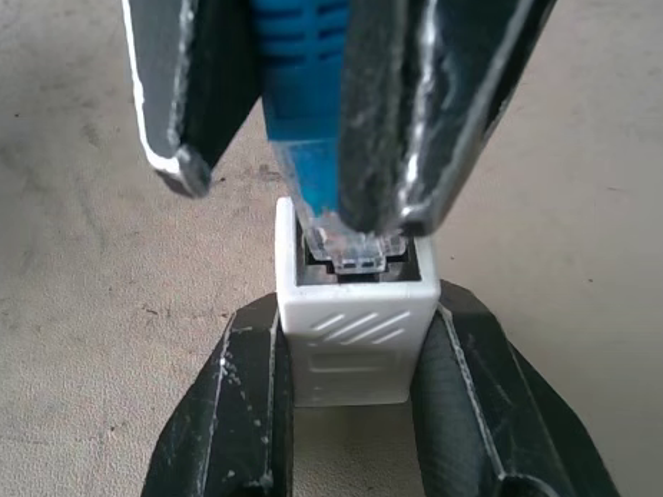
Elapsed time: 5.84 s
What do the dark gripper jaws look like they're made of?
Black-coated metal, it seems

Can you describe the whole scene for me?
Two pairs of scuffed black jaws meet near the middle of the view, one reaching in from the top and the other from the bottom. The upper pair has something blue with a clear tip, and the lower pair grips a white, box-like piece with slanted ridges on its front. Behind them is a plain beige-grey surface with a few small dark specks.

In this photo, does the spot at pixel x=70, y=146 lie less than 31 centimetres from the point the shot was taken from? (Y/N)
Y

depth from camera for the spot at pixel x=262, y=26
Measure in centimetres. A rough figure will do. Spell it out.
Six centimetres

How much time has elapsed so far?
So far, 5.84 s have elapsed.

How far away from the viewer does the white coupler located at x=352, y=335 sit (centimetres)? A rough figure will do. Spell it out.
Eight centimetres

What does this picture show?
It shows a blue cable with a clear plastic plug being lined up with the opening of a small white connector, with dark gripper jaws holding each part.

